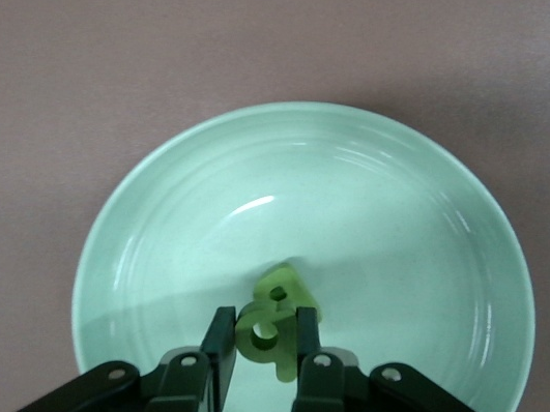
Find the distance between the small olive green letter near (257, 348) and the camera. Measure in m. About 0.151 m
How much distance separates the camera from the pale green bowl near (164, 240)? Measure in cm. About 19.4 cm
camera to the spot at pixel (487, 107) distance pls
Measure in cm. About 17.7 cm
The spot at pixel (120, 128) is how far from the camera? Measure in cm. About 19.2 cm
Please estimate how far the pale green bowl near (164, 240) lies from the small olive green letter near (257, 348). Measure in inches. About 2.9 in
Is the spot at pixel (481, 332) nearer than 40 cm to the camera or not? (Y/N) Y
